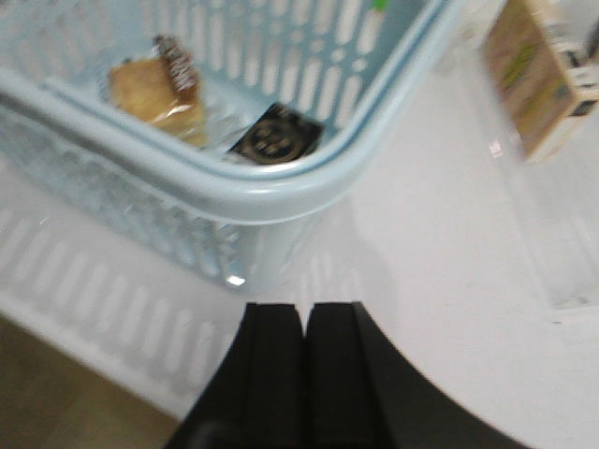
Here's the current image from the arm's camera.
**Question:** What distance separates the surface at 416,217 from the camera?
**Answer:** 40.2 cm

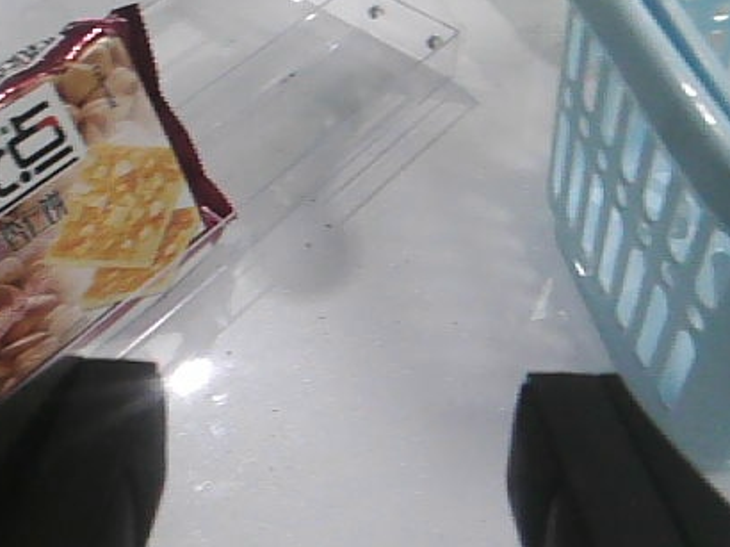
**Question:** What distance separates the surface at 387,508 from the camera?
**Answer:** 35.5 cm

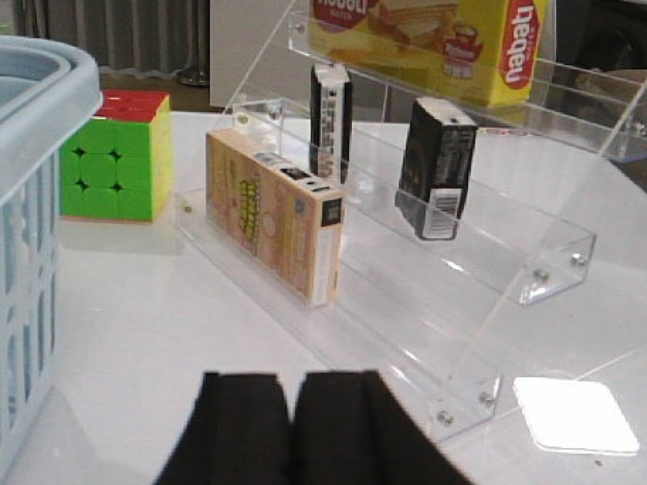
**Question:** What distance separates the surface at 328,226 from the camera?
**Answer:** 45.7 cm

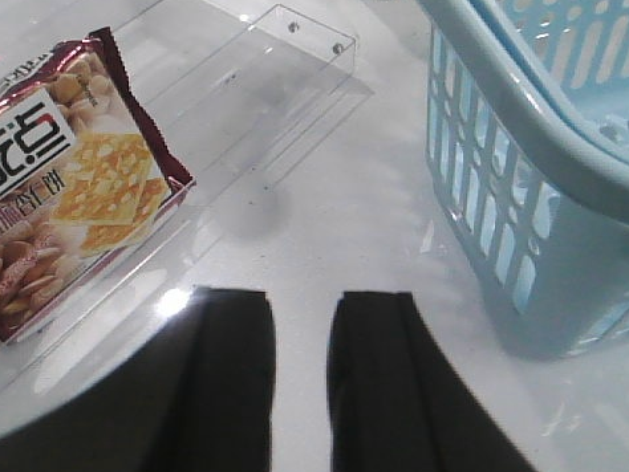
**Question:** What distance separates the surface at 177,256 from the camera?
**Answer:** 40.9 cm

